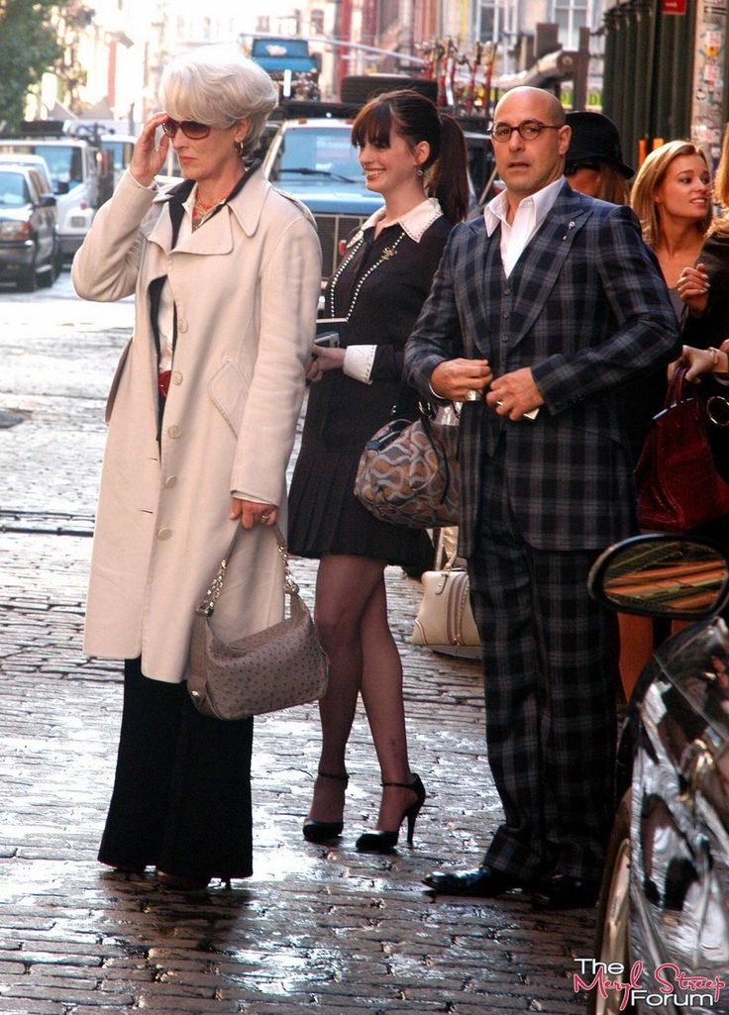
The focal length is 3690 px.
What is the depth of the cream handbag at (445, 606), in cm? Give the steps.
Edges: (448, 564), (448, 655)
Real size ≈ 38.4 cm
Apparent size = 655 - 564 = 91 px
Distance from the camera = focal length · real size / apparent size = 3690 · 38.4 / 91 = 1557.1 cm
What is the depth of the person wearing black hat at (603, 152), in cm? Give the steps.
Edges: (599, 112), (599, 199)
Real size ≈ 30.0 cm
Apparent size = 199 - 112 = 87 px
Distance from the camera = focal length · real size / apparent size = 3690 · 30.0 / 87 = 1272.4 cm
